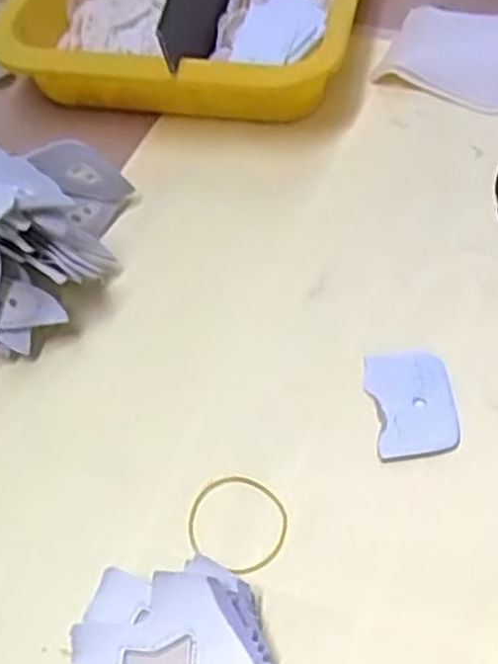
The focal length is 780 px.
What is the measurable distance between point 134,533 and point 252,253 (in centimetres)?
15.0

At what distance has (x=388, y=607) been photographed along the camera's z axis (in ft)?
0.94

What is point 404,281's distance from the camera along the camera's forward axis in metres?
0.38

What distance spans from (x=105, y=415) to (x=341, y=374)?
0.346 feet

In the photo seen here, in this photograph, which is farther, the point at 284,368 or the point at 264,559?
the point at 284,368

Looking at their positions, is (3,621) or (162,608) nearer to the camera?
(162,608)

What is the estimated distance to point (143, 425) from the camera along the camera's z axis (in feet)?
1.14

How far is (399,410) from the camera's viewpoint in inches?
13.15

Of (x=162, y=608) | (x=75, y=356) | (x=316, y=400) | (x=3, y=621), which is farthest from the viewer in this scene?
(x=75, y=356)

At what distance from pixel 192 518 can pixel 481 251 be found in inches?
7.69

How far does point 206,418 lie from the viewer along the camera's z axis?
0.34 m

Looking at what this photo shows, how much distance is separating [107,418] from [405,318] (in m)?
0.14

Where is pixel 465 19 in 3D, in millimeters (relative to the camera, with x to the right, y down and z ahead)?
(135, -192, 498)

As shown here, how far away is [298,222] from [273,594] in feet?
0.62

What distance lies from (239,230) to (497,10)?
24.8cm

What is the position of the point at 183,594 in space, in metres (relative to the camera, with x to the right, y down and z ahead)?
(-0.024, 0.093, 0.276)

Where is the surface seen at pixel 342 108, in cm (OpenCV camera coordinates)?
(5.3, -12.3, 45.0)

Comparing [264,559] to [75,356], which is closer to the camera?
[264,559]

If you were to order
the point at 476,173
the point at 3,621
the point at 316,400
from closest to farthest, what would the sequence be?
the point at 3,621 < the point at 316,400 < the point at 476,173

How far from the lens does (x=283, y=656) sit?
0.910ft

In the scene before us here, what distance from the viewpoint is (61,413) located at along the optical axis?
1.170ft

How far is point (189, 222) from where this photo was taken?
0.42 m

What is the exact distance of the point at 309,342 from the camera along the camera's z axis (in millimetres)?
359
